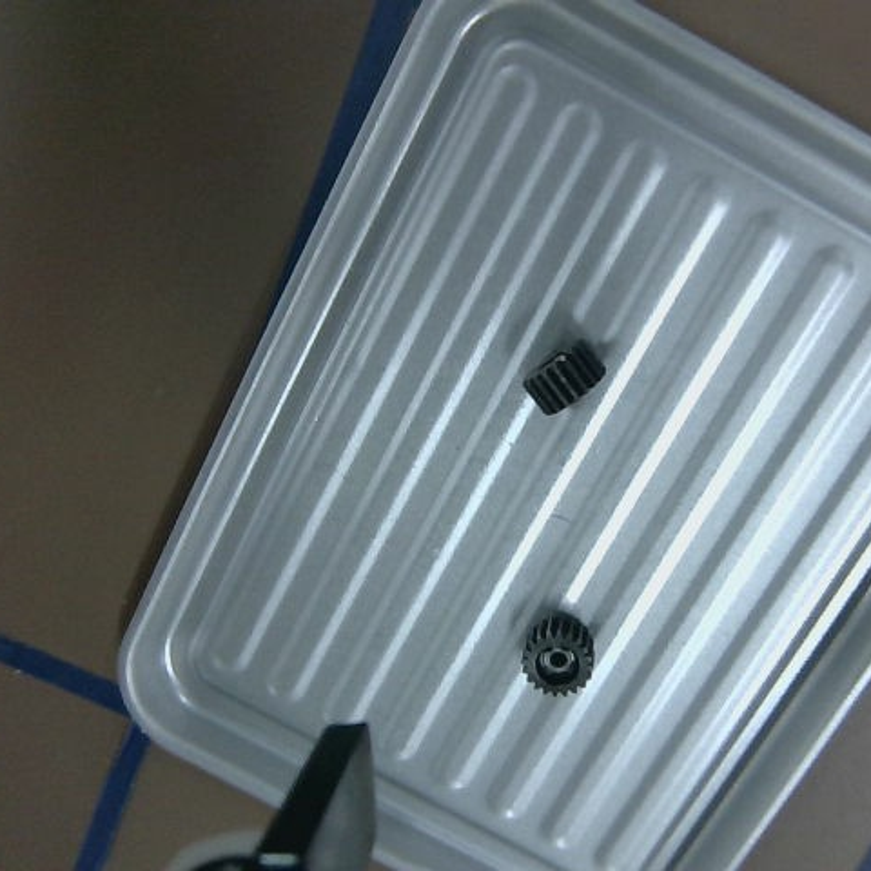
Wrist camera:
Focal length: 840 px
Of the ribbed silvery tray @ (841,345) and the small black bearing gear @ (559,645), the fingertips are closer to the small black bearing gear.
